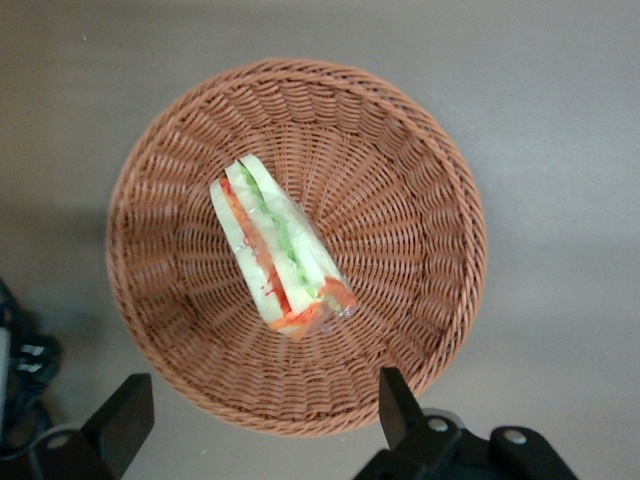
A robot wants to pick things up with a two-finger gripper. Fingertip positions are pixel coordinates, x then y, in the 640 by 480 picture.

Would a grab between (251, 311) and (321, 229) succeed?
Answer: Yes

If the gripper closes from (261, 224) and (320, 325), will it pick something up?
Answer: No

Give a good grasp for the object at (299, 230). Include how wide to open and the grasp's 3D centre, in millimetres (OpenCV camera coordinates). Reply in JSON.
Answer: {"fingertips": [[251, 325], [318, 215]], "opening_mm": 88, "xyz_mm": [-26, 18, 256]}

